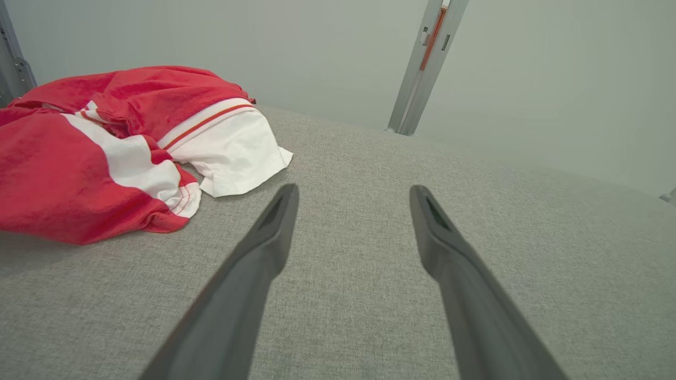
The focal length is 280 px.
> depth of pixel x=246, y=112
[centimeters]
28.7 cm
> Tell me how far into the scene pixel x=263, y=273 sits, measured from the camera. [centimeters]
7.6 cm
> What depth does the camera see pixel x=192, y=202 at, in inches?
9.3 in
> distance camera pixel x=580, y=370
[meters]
0.193 m
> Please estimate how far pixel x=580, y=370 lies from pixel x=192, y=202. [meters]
0.327 m
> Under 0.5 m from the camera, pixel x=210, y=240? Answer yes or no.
yes
